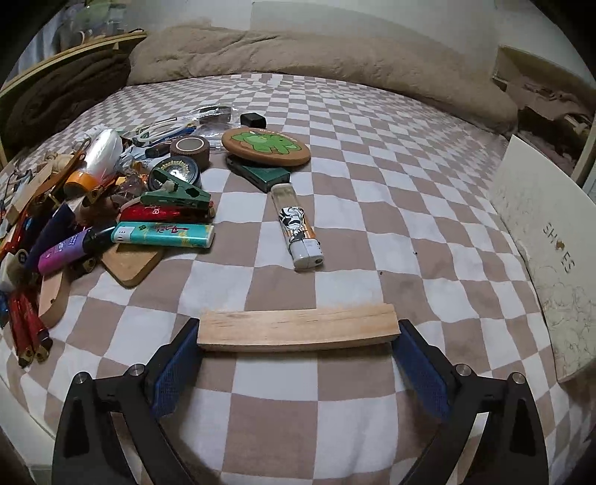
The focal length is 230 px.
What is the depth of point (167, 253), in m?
0.139
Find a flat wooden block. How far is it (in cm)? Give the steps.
Position in the image: (298, 329)
Endpoints: (297, 309), (299, 351)
Apparent size = sqrt((299 - 297)^2 + (351 - 309)^2) = 42 px
Real size ≈ 2.0 cm
Depth = focal length * real size / apparent size = 230 * 2.0 / 42 = 11.0 cm
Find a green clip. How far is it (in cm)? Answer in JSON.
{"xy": [179, 196], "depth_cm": 14.0}
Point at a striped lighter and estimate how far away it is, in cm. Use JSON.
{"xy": [298, 232], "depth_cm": 14.8}
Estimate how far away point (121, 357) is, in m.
0.086
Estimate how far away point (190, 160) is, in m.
0.175
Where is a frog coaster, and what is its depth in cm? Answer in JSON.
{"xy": [266, 145], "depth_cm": 21.3}
